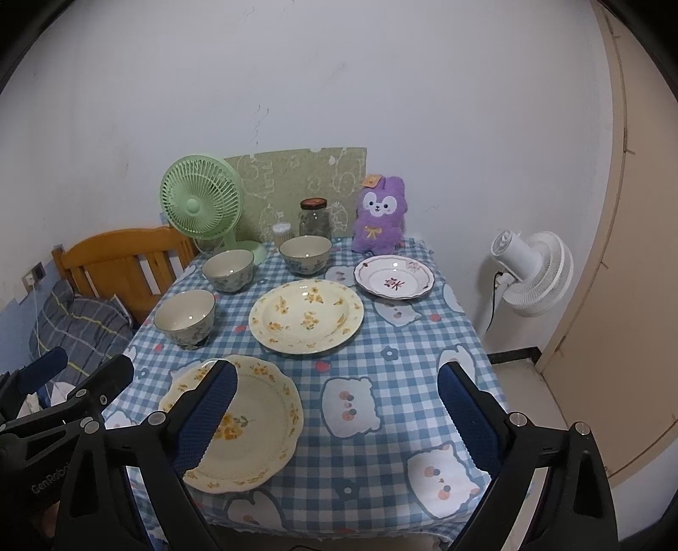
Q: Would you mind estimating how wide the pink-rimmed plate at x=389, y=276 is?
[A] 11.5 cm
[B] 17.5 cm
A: B
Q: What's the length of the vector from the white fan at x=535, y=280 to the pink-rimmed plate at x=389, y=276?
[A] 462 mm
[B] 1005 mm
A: A
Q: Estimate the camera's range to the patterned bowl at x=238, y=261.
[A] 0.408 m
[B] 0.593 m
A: B
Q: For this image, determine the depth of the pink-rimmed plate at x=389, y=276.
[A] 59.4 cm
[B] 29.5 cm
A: A
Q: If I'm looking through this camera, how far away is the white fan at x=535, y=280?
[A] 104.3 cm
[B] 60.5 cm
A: B
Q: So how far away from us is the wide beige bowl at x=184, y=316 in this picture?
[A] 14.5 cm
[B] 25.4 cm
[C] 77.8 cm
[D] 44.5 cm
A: D
